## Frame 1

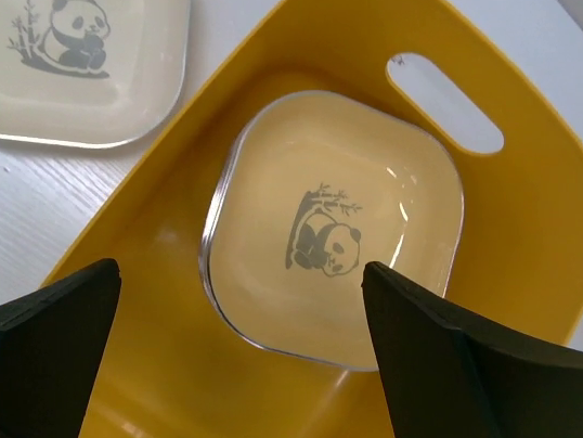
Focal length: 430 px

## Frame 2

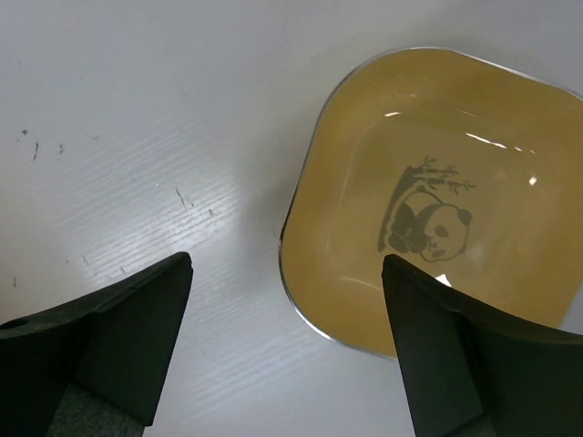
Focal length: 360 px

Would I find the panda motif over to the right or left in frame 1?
left
